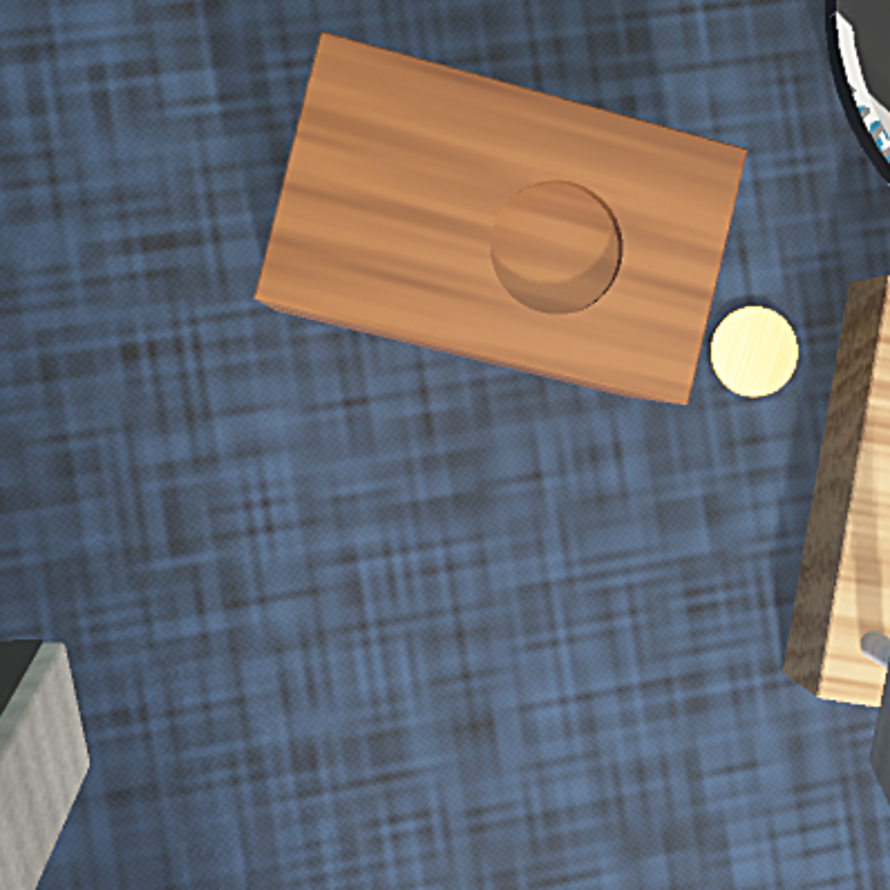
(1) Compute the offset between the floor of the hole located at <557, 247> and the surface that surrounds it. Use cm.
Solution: 0.4 centimeters
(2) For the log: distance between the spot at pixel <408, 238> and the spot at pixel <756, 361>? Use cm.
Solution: 11.0 centimeters
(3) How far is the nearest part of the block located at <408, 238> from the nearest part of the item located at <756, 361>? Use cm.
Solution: 1.9 centimeters
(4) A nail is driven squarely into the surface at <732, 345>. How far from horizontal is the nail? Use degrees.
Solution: 90°
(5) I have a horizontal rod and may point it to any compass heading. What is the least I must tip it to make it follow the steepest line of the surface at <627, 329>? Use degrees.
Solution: 0°
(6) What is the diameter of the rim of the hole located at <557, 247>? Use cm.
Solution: 2.8 centimeters
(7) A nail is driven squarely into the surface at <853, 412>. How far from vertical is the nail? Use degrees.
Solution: 90°
